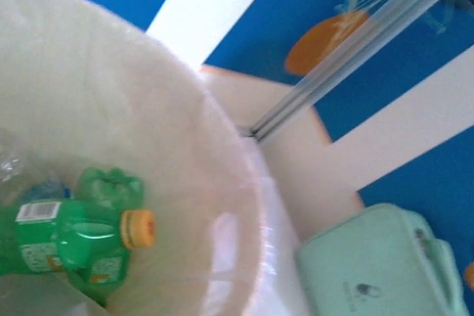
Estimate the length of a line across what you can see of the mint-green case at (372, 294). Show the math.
True span ≈ 24.8 cm
Edge pixels: (311, 311), (457, 271)
Apparent span = √((457 - 311)² + (311 - 271)²) = 151 px
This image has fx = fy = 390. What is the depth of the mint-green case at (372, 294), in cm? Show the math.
Depth = focal length × true span / apparent span = 390 × 24.8 / 151 = 64.1 cm
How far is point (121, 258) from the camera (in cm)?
35.8
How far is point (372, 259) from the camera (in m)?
0.623
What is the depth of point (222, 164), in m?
0.301
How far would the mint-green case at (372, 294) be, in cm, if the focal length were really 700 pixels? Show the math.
Depth = focal length × true span / apparent span = 700 × 24.8 / 151 = 115.0 cm
